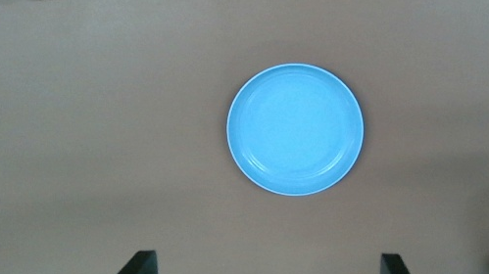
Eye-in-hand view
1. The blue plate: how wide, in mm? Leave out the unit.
202
